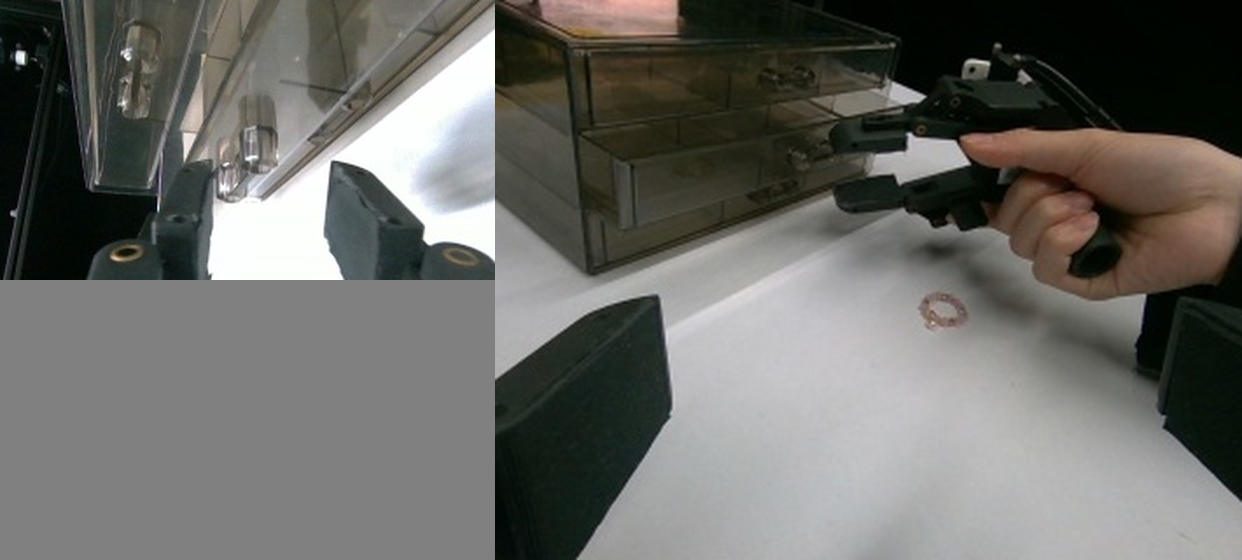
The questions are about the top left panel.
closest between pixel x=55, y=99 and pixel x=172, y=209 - Pixel x=172, y=209
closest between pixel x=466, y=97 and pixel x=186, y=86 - Pixel x=466, y=97
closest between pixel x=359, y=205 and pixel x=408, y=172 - Pixel x=359, y=205
